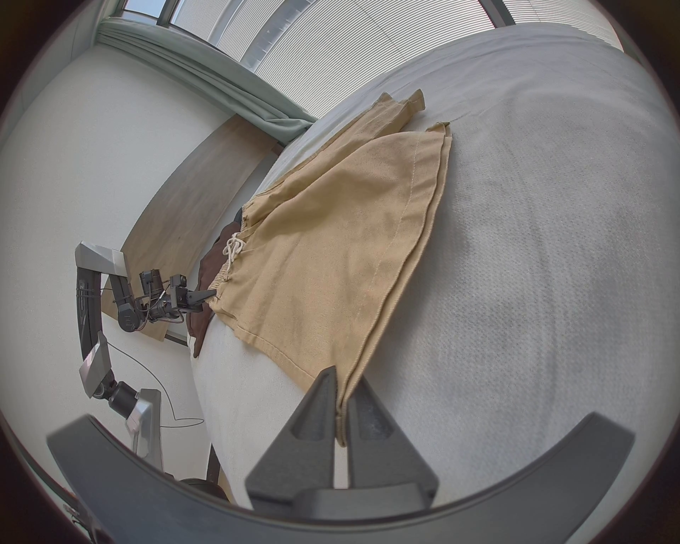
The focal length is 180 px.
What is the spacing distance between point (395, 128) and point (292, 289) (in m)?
0.205

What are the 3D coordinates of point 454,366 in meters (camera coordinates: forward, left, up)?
(0.067, -0.051, -0.041)

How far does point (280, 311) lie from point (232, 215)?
104.9cm

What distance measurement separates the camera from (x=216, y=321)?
0.380 m

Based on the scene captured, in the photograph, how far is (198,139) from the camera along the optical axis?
2.669 ft

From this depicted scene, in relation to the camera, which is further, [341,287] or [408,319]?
[341,287]

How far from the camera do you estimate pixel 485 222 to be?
82 mm

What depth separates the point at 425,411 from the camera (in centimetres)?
6.5

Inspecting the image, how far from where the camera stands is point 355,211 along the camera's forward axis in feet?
0.492

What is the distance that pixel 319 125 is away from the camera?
2.330 ft

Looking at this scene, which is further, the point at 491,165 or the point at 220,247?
the point at 220,247

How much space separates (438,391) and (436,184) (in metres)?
0.111

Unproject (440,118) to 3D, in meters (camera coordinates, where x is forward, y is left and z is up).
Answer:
(0.144, -0.108, 0.165)

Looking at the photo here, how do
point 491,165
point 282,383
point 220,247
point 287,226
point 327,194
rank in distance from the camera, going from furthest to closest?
point 220,247 > point 287,226 > point 327,194 > point 282,383 > point 491,165

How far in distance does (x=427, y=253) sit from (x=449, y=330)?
0.148ft

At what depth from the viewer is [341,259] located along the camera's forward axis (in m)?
0.140

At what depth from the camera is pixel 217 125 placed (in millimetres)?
885

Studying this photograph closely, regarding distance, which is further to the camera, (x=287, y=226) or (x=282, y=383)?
(x=287, y=226)

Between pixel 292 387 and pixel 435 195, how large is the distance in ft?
0.556

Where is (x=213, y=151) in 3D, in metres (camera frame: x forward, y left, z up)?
(0.866, 0.780, 0.750)

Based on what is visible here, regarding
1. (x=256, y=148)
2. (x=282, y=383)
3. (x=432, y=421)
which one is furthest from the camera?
(x=256, y=148)

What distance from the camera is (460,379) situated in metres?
0.063

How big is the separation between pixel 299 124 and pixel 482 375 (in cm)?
139.7
